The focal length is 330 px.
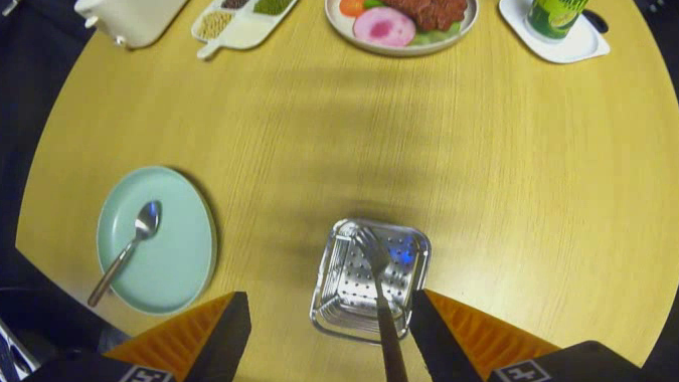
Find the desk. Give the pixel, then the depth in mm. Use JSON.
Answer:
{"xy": [384, 130], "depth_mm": 341}

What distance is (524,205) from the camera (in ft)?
0.962

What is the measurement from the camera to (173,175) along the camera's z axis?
1.175 feet

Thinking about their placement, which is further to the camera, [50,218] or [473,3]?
[50,218]

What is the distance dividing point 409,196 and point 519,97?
183mm

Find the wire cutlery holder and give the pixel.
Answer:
(344, 306)

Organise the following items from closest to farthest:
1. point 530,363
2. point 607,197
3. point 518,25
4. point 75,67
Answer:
point 530,363 < point 607,197 < point 518,25 < point 75,67

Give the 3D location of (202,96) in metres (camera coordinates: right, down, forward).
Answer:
(-0.184, -0.145, 0.400)

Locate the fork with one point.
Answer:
[384, 311]

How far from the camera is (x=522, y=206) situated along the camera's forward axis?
0.294 m

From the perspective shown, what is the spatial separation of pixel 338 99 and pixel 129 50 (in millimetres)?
443

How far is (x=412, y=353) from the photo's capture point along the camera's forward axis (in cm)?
28.3

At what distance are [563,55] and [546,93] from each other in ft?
0.224

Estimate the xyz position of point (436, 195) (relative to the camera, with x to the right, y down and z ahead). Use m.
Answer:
(0.095, 0.006, 0.315)

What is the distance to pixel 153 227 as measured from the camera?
35.9cm

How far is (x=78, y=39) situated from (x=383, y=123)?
1022 millimetres

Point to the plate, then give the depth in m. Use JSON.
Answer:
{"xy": [178, 265], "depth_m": 0.348}

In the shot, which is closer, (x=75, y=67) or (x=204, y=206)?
(x=204, y=206)

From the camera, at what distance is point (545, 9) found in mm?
260

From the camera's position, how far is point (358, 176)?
335mm

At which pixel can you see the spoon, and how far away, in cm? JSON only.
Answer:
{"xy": [128, 250], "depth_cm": 35.4}

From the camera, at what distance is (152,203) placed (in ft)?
1.197
